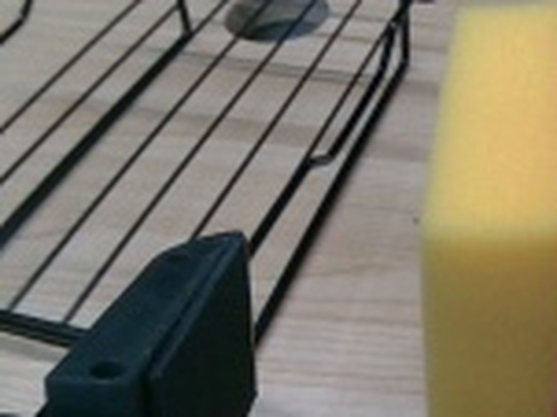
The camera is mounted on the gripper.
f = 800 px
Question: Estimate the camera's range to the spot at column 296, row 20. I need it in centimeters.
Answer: ~37.9 cm

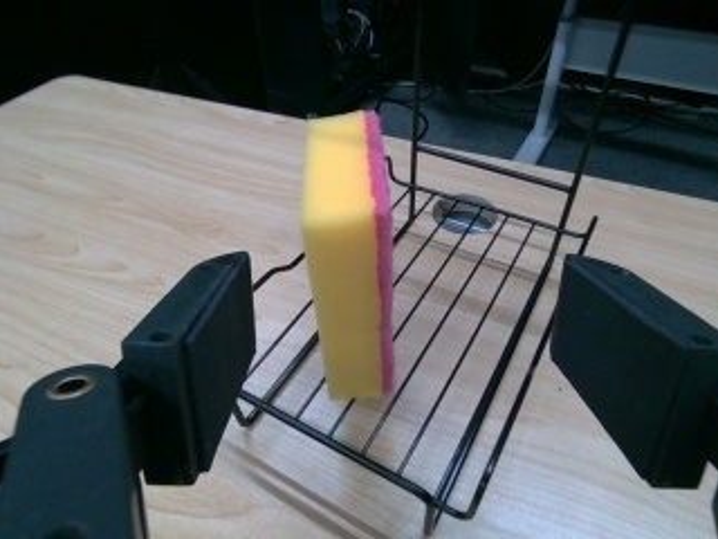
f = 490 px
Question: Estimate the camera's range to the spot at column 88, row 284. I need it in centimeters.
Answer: ~34.8 cm

